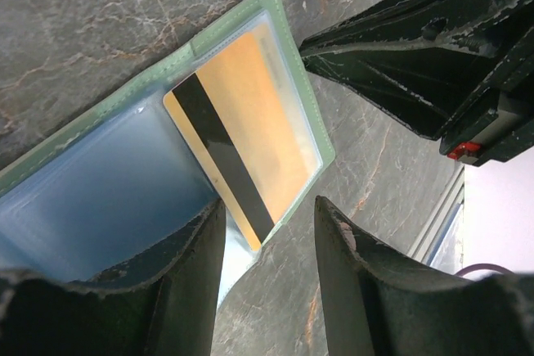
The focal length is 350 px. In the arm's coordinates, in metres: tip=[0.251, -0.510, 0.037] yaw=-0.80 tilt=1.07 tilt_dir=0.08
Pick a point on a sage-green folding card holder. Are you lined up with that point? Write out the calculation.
Sage-green folding card holder: at (3, 216)
Where the gripper would land if lowered straight down: (242, 198)
Gap right in the image ~ -0.086 m
Gap up in the image ~ 0.009 m (measured parallel to the ground, though from here the point appears below the landing spot)
Image right, in the arm's axes = (cos(yaw), sin(yaw)) = (cos(-0.80), sin(-0.80)) = (0.697, -0.717)
Image up, in the arm's axes = (-sin(yaw), cos(yaw)) = (0.717, 0.697)
Move = gap right * image right + gap up * image up = -0.086 * (0.697, -0.717) + 0.009 * (0.717, 0.697) = (-0.053, 0.068) m
New position = tip + move = (0.251, -0.510) + (-0.053, 0.068) = (0.198, -0.442) m
Length of the move = sqrt((-0.053)**2 + 0.068**2) = 0.086 m
Lined up (within 0.02 m)? 0.086 >= 0.02, so no
